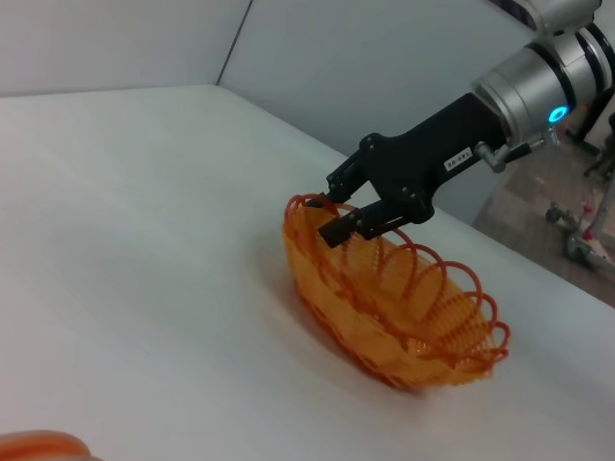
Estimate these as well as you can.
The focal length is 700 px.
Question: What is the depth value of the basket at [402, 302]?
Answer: 52.2 centimetres

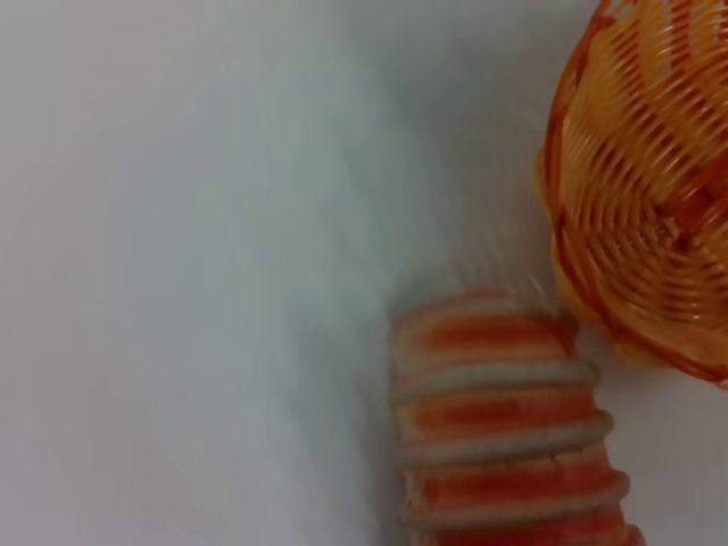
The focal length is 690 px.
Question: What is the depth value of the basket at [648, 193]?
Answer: 22.4 centimetres

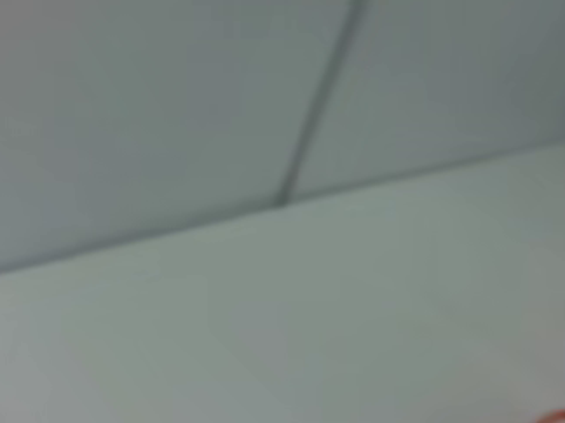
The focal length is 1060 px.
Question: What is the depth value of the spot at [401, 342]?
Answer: 50.9 centimetres

